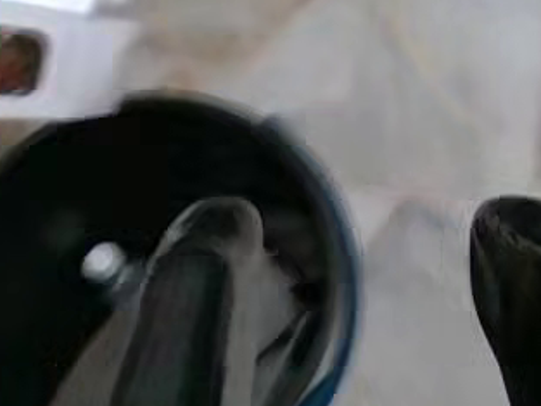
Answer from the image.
Input: What's the camera's distance to the spot at column 320, row 54 in inches?
Output: About 35.4 inches.
Input: Along the viewing direction, how far away is the spot at column 298, row 49 in inches?
Output: About 35.6 inches.
Input: What is the direct line distance between the spot at column 90, row 258 and the spot at column 320, row 54 in inches?
Output: About 16.5 inches.
